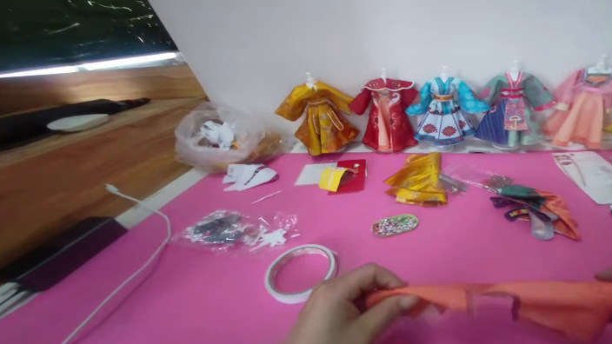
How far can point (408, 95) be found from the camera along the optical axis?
57.1 centimetres

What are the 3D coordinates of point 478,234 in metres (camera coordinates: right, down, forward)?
(0.260, 0.132, 0.379)

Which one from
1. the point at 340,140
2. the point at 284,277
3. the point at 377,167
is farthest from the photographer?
the point at 340,140

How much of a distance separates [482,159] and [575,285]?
43.5 centimetres

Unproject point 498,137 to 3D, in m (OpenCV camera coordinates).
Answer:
(0.434, -0.100, 0.523)

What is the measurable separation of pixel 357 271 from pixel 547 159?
0.548 metres

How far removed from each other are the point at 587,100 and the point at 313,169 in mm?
641

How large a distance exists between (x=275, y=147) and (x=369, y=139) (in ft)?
0.823

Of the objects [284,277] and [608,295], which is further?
[284,277]

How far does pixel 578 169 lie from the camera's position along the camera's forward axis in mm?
422

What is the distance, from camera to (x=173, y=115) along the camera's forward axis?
78.4 cm

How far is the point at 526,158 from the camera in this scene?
50.2cm

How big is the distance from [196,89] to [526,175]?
87.2 cm

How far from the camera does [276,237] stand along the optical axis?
49.6cm

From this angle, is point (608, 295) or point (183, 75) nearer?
point (608, 295)

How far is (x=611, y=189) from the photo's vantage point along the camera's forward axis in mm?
356

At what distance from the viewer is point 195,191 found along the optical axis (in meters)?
0.715

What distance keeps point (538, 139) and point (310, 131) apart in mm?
543

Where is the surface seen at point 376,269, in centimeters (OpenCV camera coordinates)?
(6.2, 11.0, 24.1)

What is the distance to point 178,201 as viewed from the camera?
2.266 ft

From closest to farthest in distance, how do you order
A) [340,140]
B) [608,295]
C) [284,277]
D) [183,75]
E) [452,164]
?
[608,295] < [284,277] < [452,164] < [340,140] < [183,75]

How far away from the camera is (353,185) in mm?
581

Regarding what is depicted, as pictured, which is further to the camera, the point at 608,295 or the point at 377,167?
the point at 377,167
